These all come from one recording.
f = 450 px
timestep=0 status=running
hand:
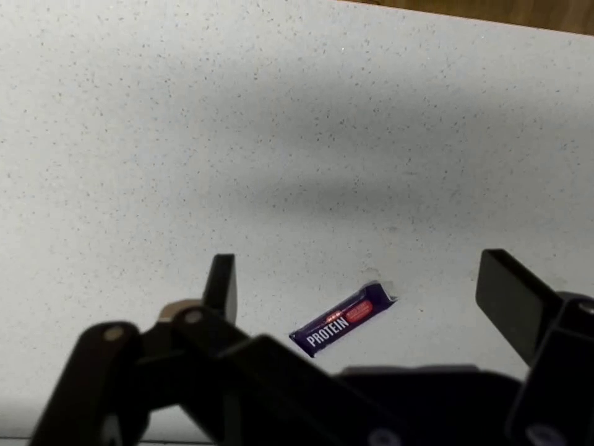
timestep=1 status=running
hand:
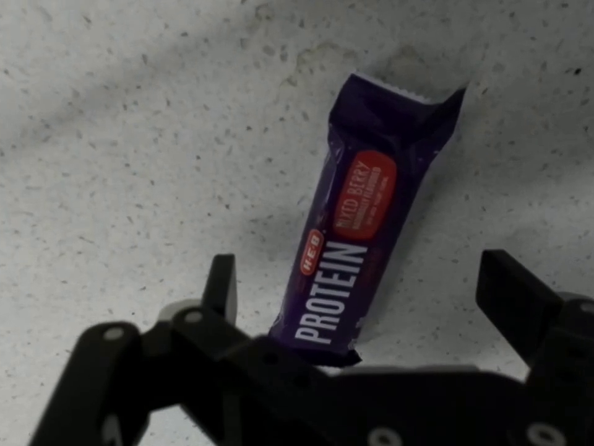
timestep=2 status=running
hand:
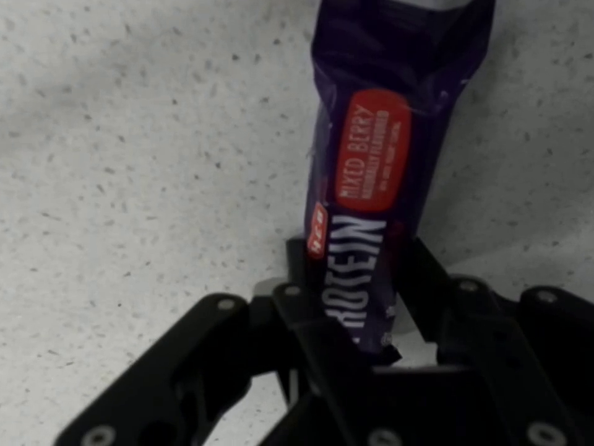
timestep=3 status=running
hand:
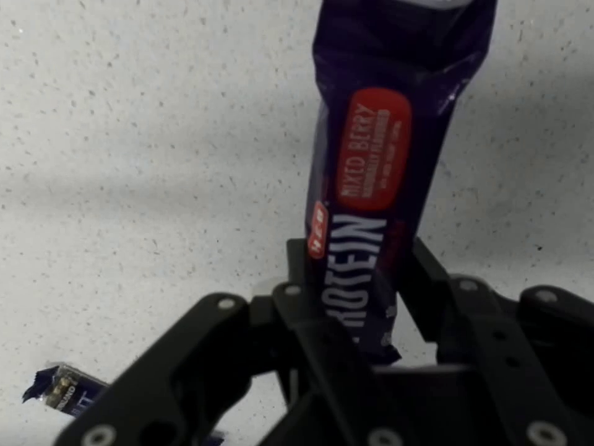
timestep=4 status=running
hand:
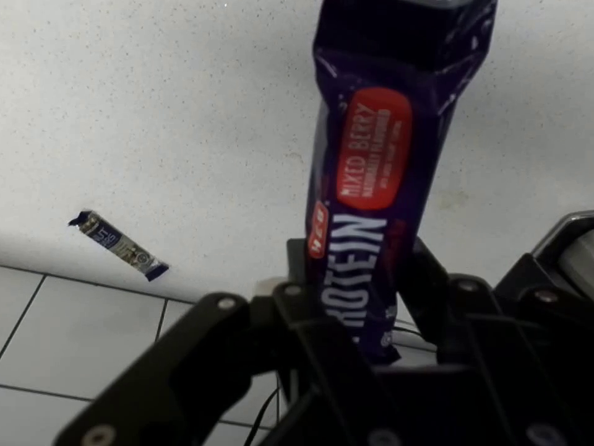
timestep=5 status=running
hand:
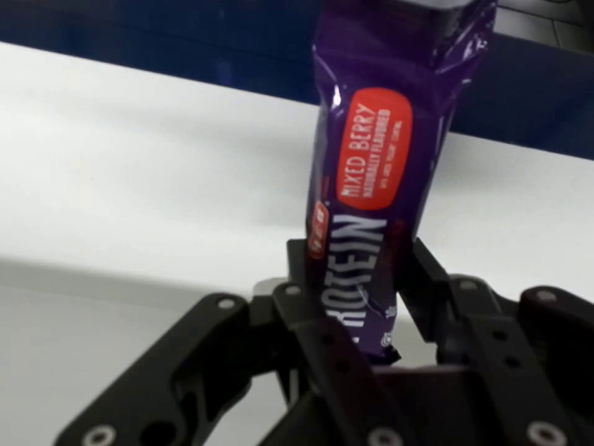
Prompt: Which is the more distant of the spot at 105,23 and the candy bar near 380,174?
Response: the spot at 105,23

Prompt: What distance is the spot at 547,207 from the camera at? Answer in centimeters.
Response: 24.2cm

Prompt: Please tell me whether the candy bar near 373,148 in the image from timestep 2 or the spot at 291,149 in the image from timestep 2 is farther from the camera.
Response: the spot at 291,149 in the image from timestep 2

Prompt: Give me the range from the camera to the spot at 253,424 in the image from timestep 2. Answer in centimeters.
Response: 22.6cm

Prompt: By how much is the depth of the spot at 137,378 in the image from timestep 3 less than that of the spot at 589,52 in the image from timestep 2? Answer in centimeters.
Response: 4.9cm

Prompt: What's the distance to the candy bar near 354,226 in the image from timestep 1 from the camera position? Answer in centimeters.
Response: 17.7cm

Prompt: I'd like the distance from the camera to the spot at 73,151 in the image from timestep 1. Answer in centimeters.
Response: 16.6cm

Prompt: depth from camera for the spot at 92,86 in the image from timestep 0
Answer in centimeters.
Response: 42.7cm

